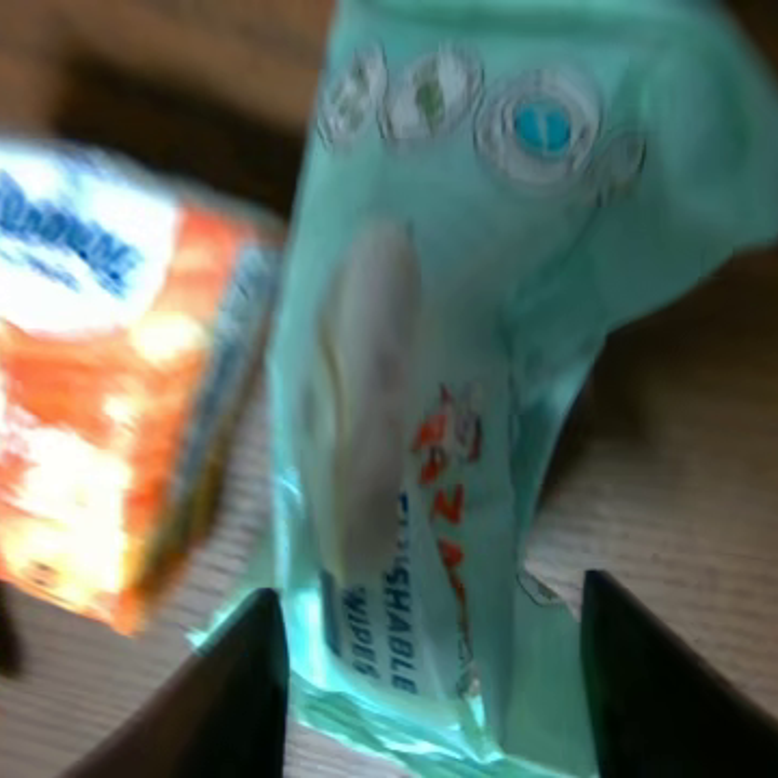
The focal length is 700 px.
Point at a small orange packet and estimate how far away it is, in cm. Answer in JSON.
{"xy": [98, 273], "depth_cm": 10.2}
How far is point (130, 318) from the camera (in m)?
0.10
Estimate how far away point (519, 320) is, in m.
0.09
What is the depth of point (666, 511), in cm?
12.9
